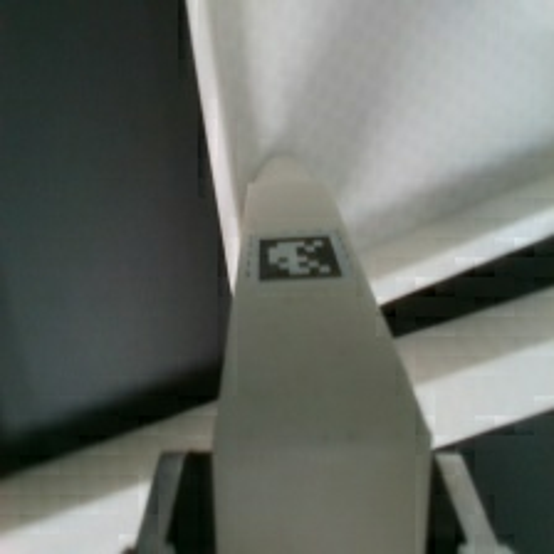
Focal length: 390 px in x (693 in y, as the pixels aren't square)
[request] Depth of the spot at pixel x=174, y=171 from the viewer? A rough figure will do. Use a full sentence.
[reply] From the viewpoint of this photo, the spot at pixel x=174, y=171 is 182 mm away.
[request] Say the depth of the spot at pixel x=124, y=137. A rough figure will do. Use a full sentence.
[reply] Seen from the camera, the spot at pixel x=124, y=137 lies at a depth of 178 mm.
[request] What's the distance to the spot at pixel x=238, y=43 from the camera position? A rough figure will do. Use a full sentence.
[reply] From the lens, the spot at pixel x=238, y=43 is about 172 mm away.
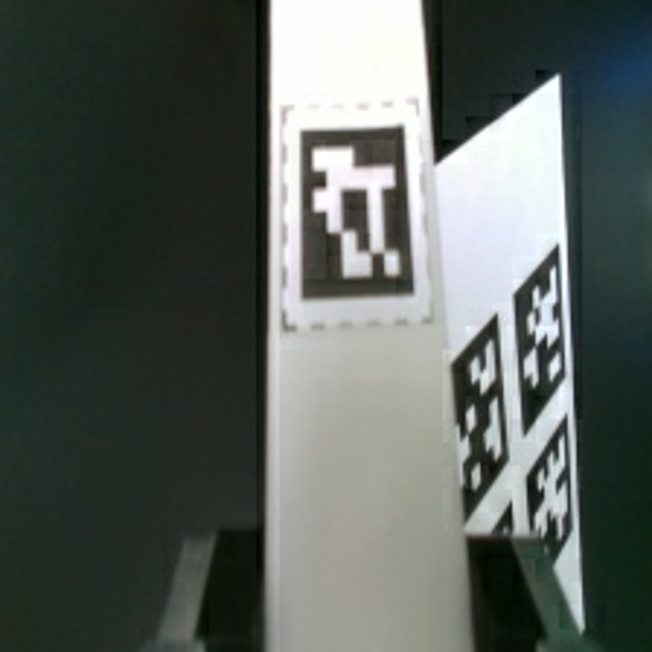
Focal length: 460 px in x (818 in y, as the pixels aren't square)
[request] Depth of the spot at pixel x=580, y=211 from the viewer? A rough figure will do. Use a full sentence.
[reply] From the viewpoint of this photo, the spot at pixel x=580, y=211 is 281 mm away.
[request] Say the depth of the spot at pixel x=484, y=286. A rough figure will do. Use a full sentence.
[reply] Seen from the camera, the spot at pixel x=484, y=286 lies at a depth of 225 mm.
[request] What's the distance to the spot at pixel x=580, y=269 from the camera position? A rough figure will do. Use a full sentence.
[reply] From the lens, the spot at pixel x=580, y=269 is about 285 mm away.
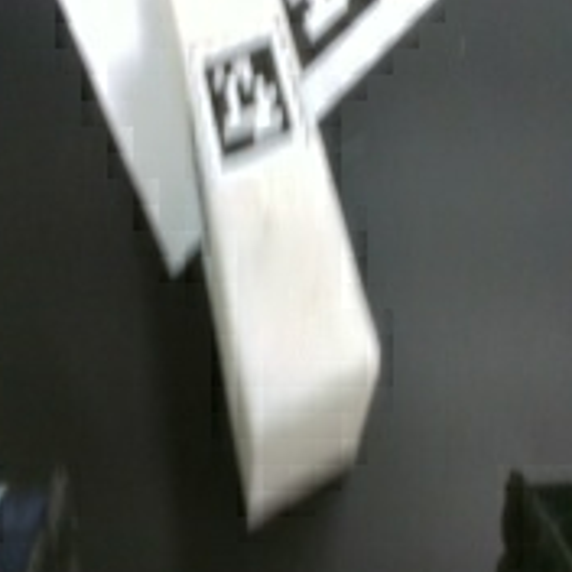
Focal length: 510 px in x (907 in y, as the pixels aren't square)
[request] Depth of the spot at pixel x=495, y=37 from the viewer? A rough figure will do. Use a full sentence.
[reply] From the viewpoint of this photo, the spot at pixel x=495, y=37 is 191 mm away.
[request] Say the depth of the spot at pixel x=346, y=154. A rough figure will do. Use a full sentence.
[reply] Seen from the camera, the spot at pixel x=346, y=154 lies at a depth of 169 mm.
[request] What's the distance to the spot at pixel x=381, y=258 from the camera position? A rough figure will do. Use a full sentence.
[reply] From the lens, the spot at pixel x=381, y=258 is about 158 mm away.
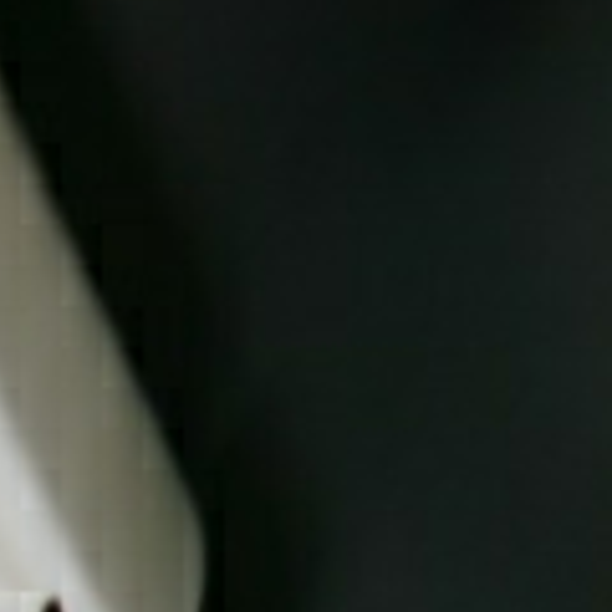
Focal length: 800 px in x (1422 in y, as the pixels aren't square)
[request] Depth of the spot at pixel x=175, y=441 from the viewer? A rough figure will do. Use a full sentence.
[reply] From the viewpoint of this photo, the spot at pixel x=175, y=441 is 154 mm away.
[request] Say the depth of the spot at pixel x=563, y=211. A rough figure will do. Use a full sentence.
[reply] Seen from the camera, the spot at pixel x=563, y=211 lies at a depth of 138 mm.
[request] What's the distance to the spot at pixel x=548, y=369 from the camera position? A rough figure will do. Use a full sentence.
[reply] From the lens, the spot at pixel x=548, y=369 is about 145 mm away.
